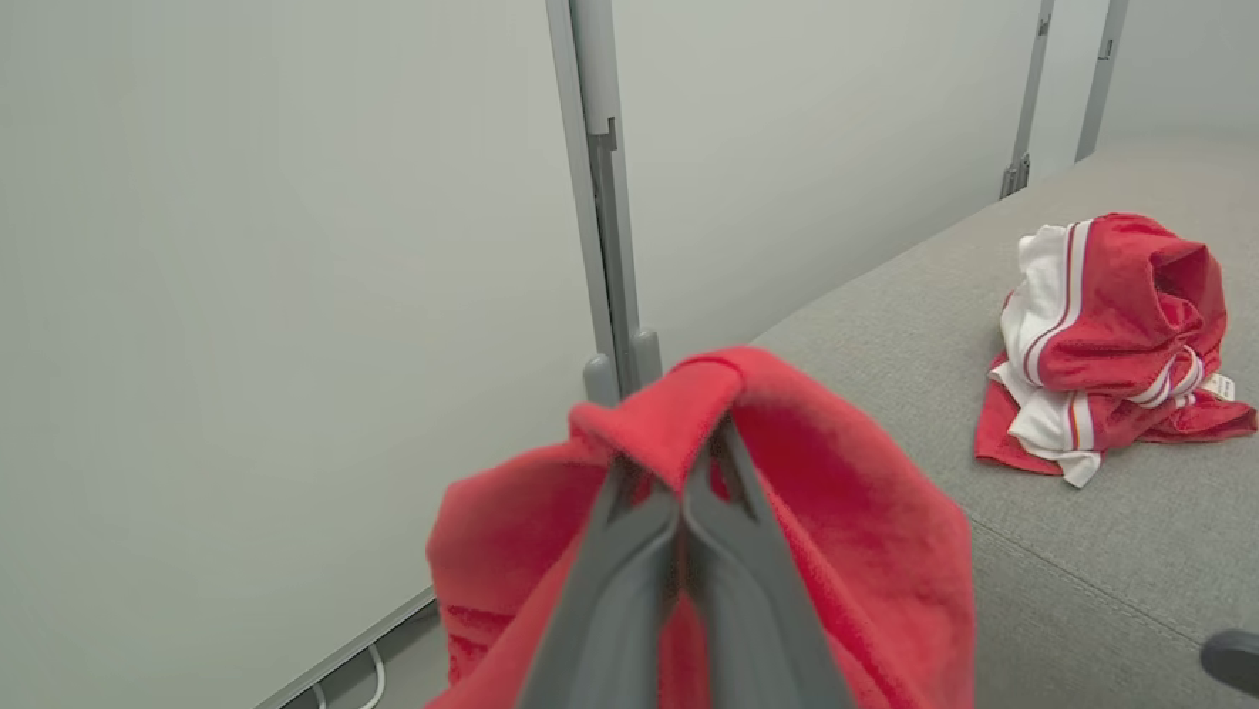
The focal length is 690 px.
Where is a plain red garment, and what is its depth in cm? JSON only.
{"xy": [1113, 312], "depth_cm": 43.4}
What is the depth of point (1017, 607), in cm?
41.8
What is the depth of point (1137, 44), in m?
1.231
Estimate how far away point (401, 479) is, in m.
0.687
